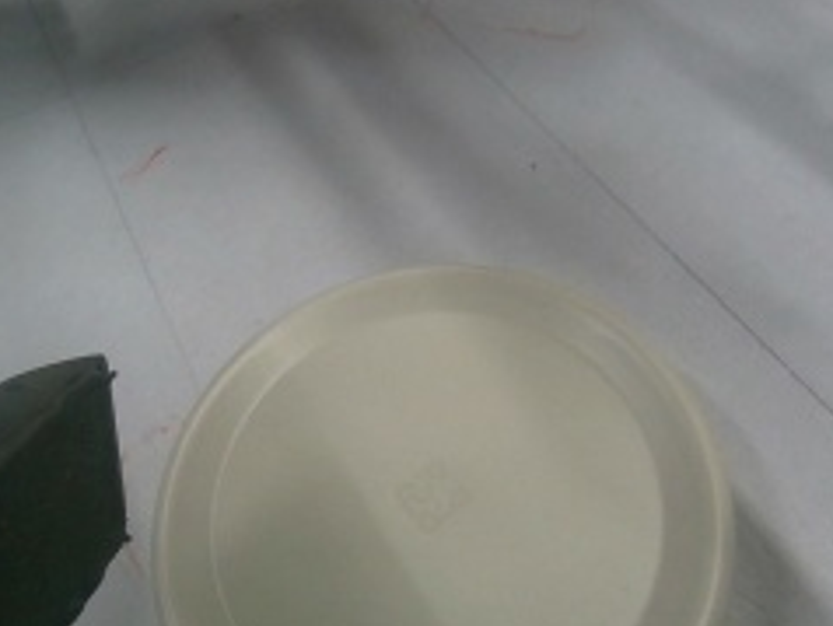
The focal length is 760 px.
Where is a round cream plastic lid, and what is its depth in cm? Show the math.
Location: (446, 522)
Edges: (159, 514), (729, 514)
Size in the image = 729 - 159 = 570 px
Actual size ≈ 7.9 cm
Depth = focal length * actual size / size in the image = 760 * 7.9 / 570 = 10.5 cm
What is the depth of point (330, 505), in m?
0.109
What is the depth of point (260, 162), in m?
0.176
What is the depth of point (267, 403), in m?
0.118
